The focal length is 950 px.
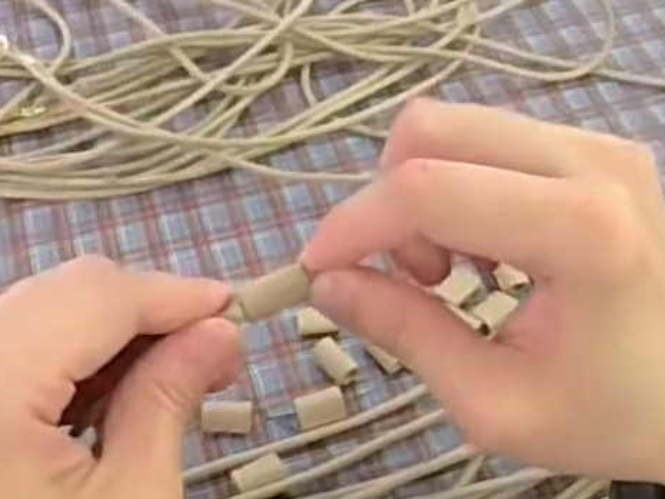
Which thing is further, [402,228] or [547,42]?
[547,42]

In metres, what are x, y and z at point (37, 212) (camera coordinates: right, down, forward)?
(-0.143, -0.018, 0.466)

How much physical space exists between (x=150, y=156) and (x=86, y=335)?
254 millimetres

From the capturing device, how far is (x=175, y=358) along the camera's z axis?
0.26 meters

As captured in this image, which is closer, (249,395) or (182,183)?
(249,395)

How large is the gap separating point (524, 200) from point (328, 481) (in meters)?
0.18

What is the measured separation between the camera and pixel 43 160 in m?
0.47

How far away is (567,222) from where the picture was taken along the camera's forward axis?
233mm

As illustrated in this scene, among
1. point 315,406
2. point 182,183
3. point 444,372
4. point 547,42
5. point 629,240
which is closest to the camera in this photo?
point 629,240

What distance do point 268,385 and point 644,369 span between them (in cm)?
19.4

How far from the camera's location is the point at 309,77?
0.52m

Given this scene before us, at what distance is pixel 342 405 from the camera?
1.291 ft

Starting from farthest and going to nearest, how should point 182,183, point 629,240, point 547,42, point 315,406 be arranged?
point 547,42 → point 182,183 → point 315,406 → point 629,240

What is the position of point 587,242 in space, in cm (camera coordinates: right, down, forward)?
(6.3, -0.2, 23.3)

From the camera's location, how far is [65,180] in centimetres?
47.3

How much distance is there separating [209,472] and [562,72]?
296 millimetres

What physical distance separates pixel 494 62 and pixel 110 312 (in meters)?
0.34

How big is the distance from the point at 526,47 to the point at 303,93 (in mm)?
130

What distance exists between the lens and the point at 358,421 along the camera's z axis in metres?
0.39

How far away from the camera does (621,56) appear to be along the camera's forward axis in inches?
20.89

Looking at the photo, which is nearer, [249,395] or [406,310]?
[406,310]

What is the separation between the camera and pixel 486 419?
254mm

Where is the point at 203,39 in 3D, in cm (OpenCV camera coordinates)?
(-7.1, -11.5, 53.0)
